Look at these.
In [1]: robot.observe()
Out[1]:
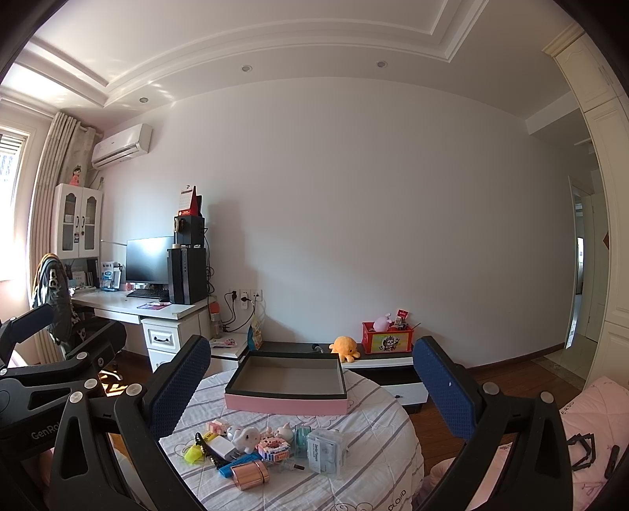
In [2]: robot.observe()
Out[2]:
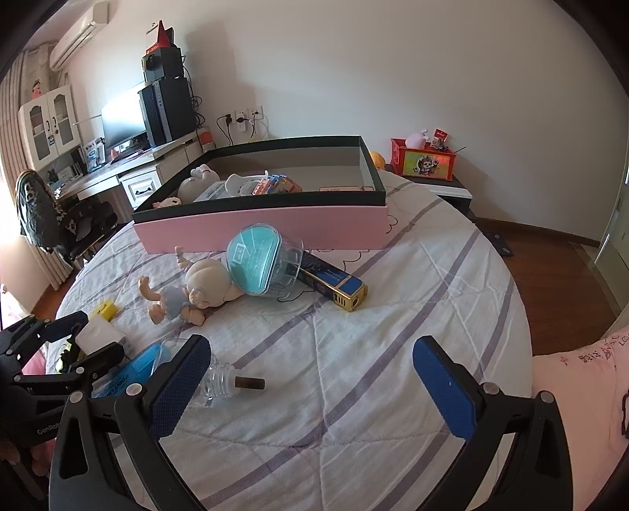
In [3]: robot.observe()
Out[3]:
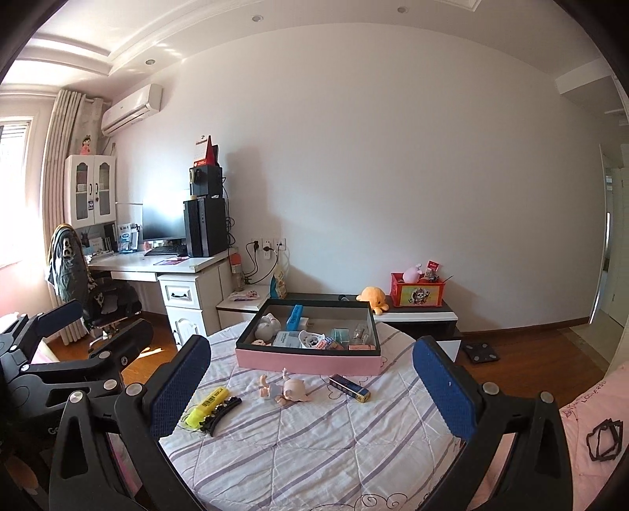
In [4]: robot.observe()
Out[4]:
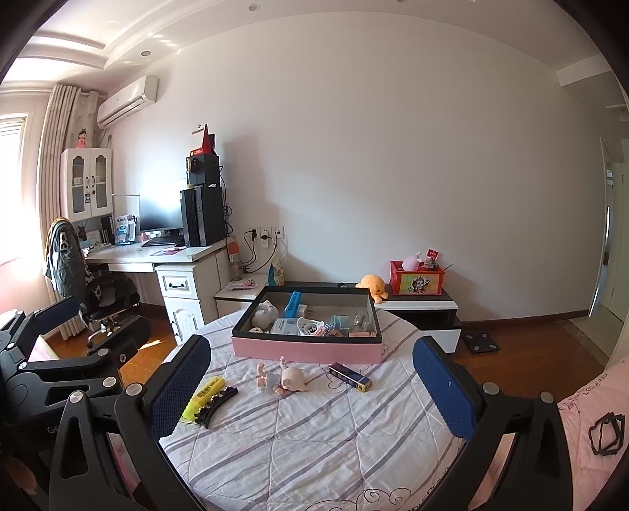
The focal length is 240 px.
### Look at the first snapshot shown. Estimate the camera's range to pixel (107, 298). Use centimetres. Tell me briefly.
Around 142 cm.

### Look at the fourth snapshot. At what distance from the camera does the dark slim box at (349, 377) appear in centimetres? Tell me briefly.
Roughly 37 cm from the viewpoint.

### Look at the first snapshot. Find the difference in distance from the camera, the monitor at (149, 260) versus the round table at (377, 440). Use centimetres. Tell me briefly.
122 cm.

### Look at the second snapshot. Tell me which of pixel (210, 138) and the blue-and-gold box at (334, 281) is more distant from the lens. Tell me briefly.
It would be pixel (210, 138).

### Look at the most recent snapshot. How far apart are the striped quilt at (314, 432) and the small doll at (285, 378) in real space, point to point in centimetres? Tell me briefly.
Roughly 10 cm.

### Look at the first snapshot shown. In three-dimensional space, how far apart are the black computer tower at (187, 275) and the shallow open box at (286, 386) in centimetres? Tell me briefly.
Looks like 112 cm.

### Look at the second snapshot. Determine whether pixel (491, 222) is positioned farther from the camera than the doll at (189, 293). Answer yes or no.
Yes.

